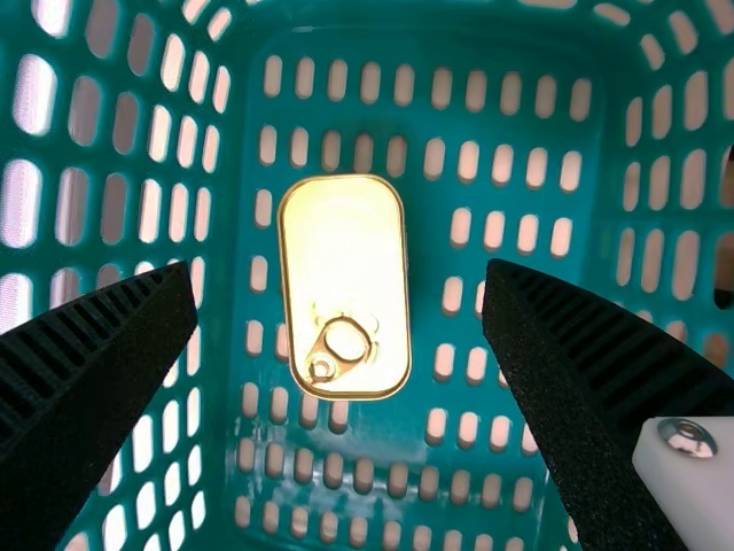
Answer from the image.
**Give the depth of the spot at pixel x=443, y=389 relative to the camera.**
9.9 in from the camera.

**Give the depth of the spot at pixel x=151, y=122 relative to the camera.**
7.1 in from the camera.

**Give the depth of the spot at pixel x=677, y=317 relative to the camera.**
6.8 in from the camera.

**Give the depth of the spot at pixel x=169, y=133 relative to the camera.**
7.5 in from the camera.

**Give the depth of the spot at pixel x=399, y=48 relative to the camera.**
9.1 in from the camera.

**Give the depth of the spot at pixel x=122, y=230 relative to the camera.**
6.7 in from the camera.

